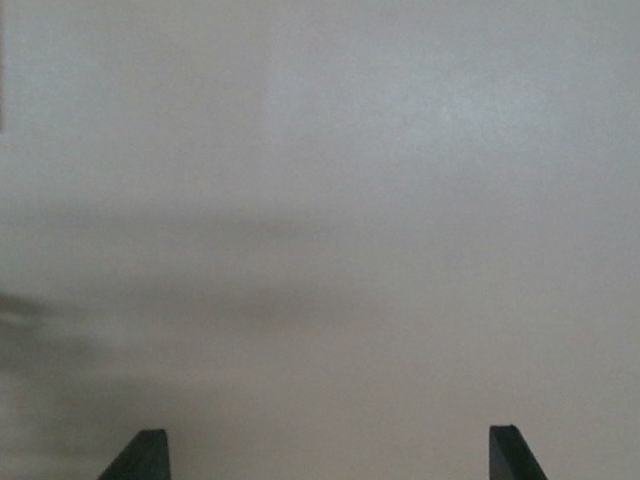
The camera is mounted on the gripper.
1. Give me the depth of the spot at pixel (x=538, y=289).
The spot at pixel (x=538, y=289) is at a depth of 62.3 centimeters.
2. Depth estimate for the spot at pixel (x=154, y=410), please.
The camera is separated from the spot at pixel (x=154, y=410) by 67.6 centimeters.
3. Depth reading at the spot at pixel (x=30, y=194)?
From where the picture was taken, the spot at pixel (x=30, y=194) is about 63.8 centimeters away.
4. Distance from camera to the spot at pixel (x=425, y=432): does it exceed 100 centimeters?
no
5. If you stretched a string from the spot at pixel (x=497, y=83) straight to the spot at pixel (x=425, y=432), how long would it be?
The straight-line distance between the spot at pixel (x=497, y=83) and the spot at pixel (x=425, y=432) is 42.2 centimeters.
